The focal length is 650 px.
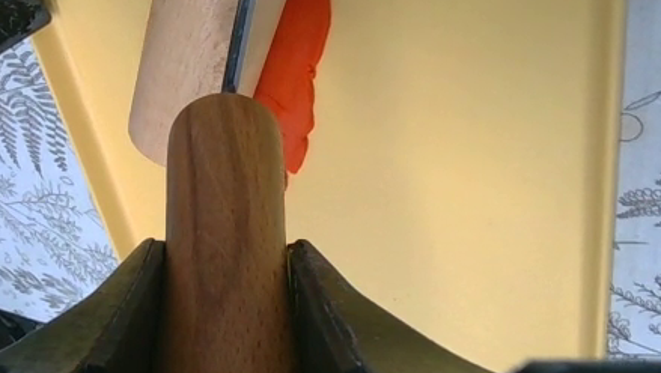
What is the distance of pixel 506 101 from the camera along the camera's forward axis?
0.678ft

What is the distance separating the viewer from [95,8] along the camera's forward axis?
255mm

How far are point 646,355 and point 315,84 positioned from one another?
14.6 cm

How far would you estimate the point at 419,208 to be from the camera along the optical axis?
0.242 m

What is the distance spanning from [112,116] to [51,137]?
5.5 cm

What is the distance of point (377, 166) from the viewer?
0.240 metres

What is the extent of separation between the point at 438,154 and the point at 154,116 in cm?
9.6

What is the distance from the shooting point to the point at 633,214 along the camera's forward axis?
0.698 feet

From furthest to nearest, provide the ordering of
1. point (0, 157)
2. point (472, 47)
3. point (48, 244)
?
1. point (48, 244)
2. point (0, 157)
3. point (472, 47)

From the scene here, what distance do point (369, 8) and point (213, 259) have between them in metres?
0.116

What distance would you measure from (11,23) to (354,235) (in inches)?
6.35

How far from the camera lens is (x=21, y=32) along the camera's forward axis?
0.248 meters

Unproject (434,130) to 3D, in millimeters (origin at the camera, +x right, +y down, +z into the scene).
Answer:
(33, -19, 222)

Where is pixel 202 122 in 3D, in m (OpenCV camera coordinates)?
(-0.029, -0.015, 0.145)

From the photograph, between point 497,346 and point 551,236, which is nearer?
point 551,236

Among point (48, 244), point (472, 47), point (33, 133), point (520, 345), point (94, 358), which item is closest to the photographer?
point (94, 358)

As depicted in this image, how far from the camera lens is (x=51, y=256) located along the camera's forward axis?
15.10 inches

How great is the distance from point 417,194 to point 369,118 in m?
0.033

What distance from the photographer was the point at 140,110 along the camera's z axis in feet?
0.701

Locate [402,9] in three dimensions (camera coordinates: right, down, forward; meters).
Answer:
(0.021, -0.054, 0.203)

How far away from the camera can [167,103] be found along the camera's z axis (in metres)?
0.205

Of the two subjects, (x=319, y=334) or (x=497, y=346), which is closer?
(x=319, y=334)

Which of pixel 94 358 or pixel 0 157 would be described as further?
pixel 0 157
